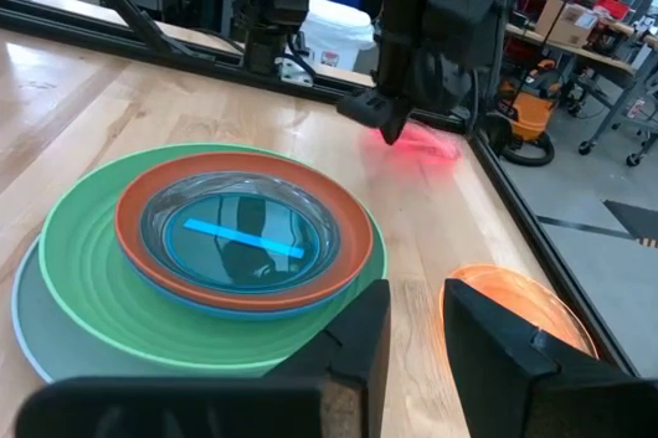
Q: Turning the camera which way, right or left, would succeed in moving the large green plate seen at [145, 324] toward the centre of the frame?
A: Left
Q: Which way, right or left, is the wrong direction to pan the camera to centre the large green plate seen at [145, 324]?
A: Right
